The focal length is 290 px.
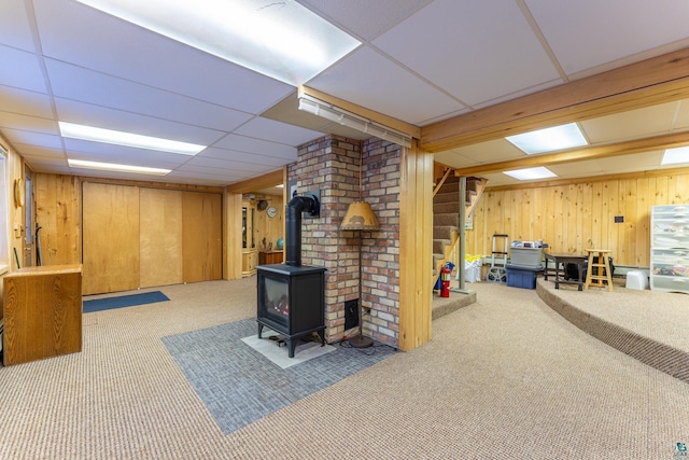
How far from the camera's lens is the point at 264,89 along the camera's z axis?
2.22 m

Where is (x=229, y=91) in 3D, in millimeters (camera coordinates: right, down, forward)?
(-882, -1068, 2219)

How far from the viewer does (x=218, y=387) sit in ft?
7.83

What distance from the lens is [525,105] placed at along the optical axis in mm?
2330

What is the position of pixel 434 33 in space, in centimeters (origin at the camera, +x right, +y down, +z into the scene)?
(49, -106, 157)

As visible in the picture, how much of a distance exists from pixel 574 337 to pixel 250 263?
22.8 ft

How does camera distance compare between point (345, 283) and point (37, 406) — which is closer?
point (37, 406)

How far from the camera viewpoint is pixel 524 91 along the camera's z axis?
223cm

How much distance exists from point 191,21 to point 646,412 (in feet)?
12.6

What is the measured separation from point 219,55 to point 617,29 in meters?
2.23

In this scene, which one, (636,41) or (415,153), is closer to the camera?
(636,41)

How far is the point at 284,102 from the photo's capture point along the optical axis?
2439 millimetres

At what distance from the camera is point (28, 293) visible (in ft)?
9.39

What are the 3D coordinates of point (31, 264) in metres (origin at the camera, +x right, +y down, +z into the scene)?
(-5.20, 0.57, 4.80)

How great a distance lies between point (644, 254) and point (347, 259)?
20.8ft

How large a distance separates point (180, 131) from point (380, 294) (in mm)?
2865

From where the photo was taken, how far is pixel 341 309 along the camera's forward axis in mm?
3311

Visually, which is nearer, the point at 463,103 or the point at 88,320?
the point at 463,103

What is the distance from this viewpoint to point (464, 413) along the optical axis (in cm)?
205

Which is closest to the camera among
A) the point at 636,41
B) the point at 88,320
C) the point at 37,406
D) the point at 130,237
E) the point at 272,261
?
the point at 636,41

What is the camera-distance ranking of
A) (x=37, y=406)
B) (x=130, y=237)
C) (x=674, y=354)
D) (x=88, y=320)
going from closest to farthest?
(x=37, y=406) → (x=674, y=354) → (x=88, y=320) → (x=130, y=237)

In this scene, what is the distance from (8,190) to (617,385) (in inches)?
264

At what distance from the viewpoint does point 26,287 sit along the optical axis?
9.37 feet
